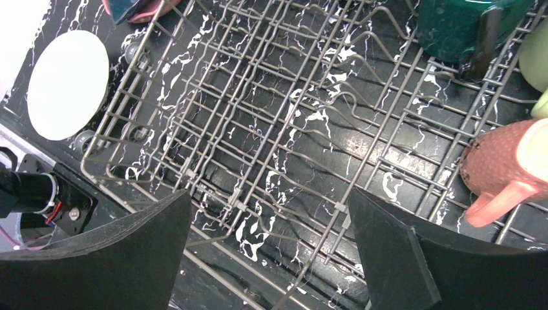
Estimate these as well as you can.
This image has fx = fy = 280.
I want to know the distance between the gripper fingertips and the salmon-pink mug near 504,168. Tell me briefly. Measured at the fingertips, my distance to the salmon-pink mug near 504,168 is 17.8 centimeters.
